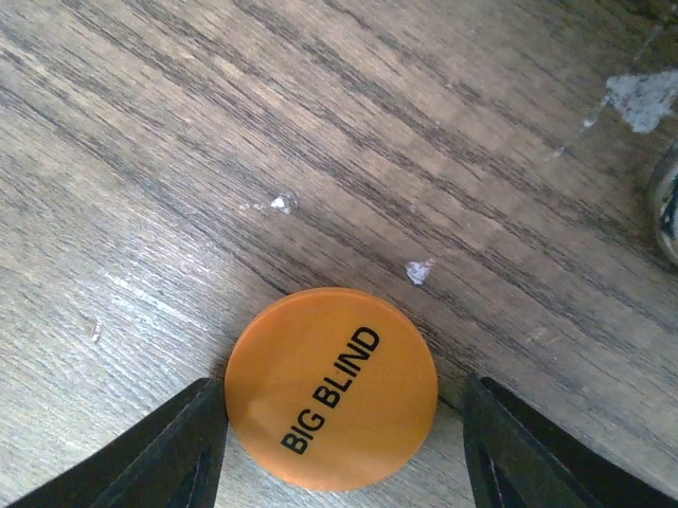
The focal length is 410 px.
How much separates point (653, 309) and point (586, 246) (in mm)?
22

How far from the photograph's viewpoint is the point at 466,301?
93 millimetres

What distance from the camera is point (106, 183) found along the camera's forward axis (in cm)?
8.9

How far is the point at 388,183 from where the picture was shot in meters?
0.089

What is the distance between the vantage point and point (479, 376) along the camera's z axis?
0.096m

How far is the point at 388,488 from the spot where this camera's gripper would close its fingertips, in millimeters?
26

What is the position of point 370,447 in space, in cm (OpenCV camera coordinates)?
(0.7, 4.2, 9.0)

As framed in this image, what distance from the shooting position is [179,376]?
3.80 inches

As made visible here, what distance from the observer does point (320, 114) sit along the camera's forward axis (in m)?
0.086

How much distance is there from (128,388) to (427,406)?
6.9 centimetres

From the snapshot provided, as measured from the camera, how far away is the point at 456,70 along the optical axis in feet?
0.278

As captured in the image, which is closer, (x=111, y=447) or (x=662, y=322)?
(x=111, y=447)

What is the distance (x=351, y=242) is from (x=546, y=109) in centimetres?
4.9

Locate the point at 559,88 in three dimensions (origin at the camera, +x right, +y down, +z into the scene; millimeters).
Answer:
(46, -34, 85)

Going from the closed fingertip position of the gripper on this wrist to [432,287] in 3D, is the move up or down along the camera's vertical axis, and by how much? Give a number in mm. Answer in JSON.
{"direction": "up", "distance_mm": 27}

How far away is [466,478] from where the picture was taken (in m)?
0.100

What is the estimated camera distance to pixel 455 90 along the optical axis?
0.085 meters

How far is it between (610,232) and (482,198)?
0.097 ft

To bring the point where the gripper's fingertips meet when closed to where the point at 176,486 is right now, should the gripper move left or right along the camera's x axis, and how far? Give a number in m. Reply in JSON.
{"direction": "left", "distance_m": 0.029}

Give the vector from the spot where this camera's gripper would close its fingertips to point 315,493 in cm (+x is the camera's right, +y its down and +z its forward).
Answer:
(-0.7, 2.5, 0.6)

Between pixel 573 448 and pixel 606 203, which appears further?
pixel 606 203

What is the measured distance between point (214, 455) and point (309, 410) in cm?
2.2

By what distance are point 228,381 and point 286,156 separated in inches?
1.98

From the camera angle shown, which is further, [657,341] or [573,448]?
[657,341]

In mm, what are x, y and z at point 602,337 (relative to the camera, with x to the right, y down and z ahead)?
(61, 19, 94)
